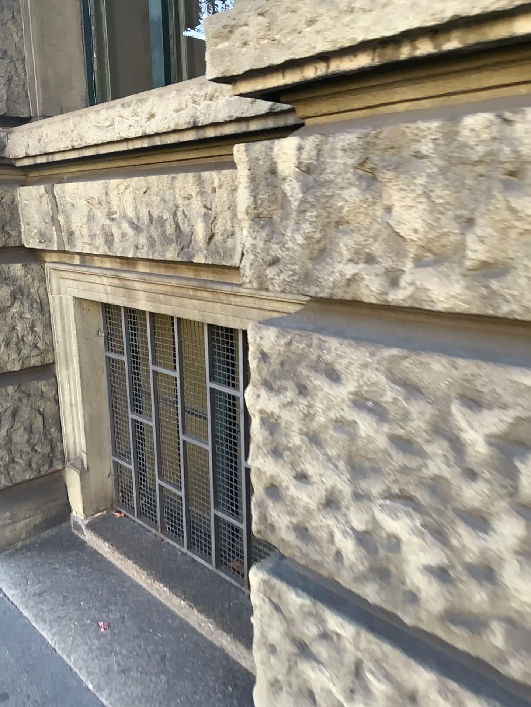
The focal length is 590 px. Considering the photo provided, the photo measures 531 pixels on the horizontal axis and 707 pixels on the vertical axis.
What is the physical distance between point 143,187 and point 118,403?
108 cm

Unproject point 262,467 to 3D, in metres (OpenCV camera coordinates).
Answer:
(0.00, 0.23, 1.13)

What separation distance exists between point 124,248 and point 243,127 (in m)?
0.68

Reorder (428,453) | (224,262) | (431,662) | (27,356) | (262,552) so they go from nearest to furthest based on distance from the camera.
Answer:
(428,453)
(431,662)
(224,262)
(262,552)
(27,356)

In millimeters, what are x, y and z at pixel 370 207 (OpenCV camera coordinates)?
(154, -201, 851)

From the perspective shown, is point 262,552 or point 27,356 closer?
point 262,552

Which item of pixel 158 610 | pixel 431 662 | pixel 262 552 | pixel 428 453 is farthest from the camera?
pixel 158 610

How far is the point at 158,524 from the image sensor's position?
8.18ft

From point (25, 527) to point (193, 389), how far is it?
1.15 meters

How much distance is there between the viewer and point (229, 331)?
203 centimetres

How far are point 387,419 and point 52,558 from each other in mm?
2070

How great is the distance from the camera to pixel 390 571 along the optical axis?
93 centimetres

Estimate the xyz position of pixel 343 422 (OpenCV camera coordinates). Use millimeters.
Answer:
(127, 124, 951)

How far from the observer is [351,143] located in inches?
33.6

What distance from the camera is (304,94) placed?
0.97 meters

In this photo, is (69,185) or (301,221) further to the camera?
(69,185)

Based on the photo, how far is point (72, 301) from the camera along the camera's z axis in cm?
244

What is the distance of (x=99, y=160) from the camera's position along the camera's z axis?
2.06m

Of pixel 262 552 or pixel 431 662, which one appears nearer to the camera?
pixel 431 662

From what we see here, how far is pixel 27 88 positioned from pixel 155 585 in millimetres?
1999

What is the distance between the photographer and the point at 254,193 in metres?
1.00

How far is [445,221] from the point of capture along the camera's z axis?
77 cm

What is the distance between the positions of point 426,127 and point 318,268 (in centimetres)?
27
